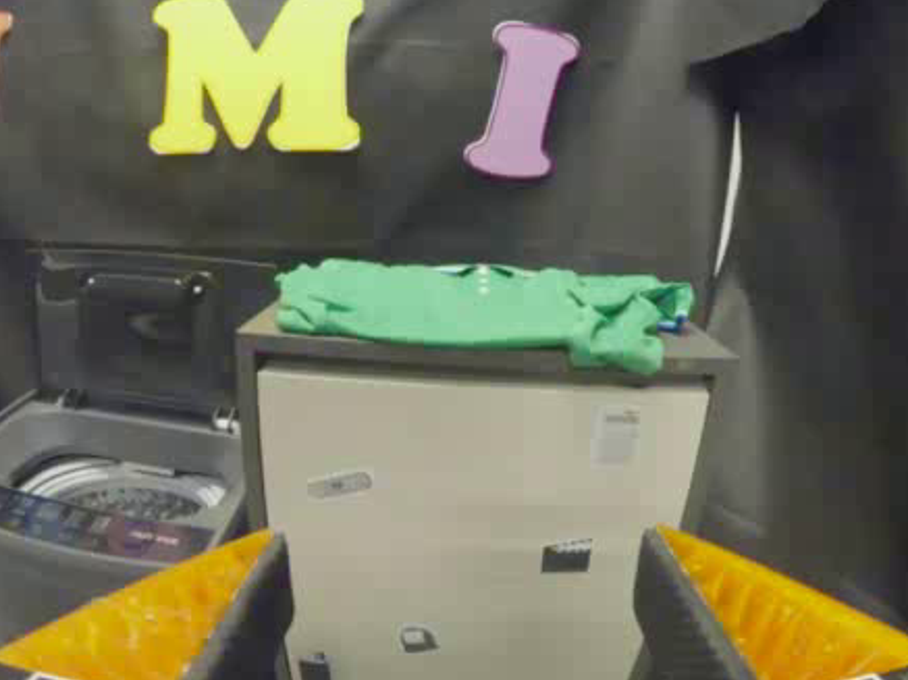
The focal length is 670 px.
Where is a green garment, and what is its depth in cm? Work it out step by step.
Pixel: (416, 306)
Endpoints: (277, 281), (654, 326)
Size in the image = sqrt((654 - 277)**2 + (326 - 281)**2) = 380 px
Real size ~ 32.8 cm
Depth = focal length * real size / size in the image = 670 * 32.8 / 380 = 57.8 cm
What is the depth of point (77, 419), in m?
0.732
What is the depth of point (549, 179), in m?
1.127
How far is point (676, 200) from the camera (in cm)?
108.3
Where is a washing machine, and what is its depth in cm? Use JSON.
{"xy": [55, 483], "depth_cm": 68.0}
